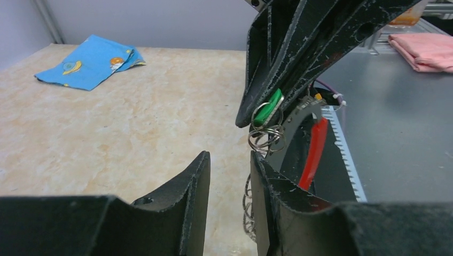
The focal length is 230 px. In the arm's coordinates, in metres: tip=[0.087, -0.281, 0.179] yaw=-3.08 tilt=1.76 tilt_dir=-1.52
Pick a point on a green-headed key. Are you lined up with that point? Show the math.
Green-headed key: at (271, 106)
Spot straight below the gripper: below the picture
Offset right in the picture ~ 0.024 m
Offset up in the picture ~ 0.003 m
Picture right, in the arm's axes = (cos(yaw), sin(yaw)) = (cos(-3.08), sin(-3.08)) = (-0.998, -0.062)
Picture up, in the arm's axes = (-sin(yaw), cos(yaw)) = (0.062, -0.998)
Move = offset right * picture right + offset up * picture up = 0.024 * (-0.998, -0.062) + 0.003 * (0.062, -0.998) = (-0.024, -0.004) m
Target = tip + move = (0.087, -0.281) + (-0.024, -0.004) = (0.063, -0.285) m
Distance to move = sqrt((-0.024)**2 + (-0.004)**2) = 0.024 m
Lined up (within 0.02 m)? 0.024 >= 0.02, so no
